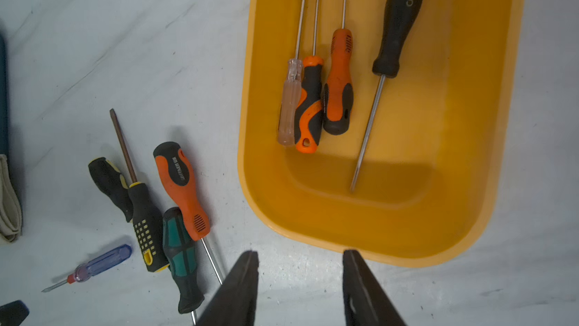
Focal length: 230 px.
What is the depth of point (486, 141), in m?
0.137
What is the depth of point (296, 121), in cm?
20.6
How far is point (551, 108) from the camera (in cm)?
17.6
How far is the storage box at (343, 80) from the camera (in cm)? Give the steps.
True size: about 16.3 cm
Endpoints: (244, 70), (510, 98)
Size in the image = sqrt((510 - 244)^2 + (98 - 70)^2) = 267 px
Distance from the camera = focal length * true size / size in the image = 230 * 16.3 / 267 = 14.0 cm
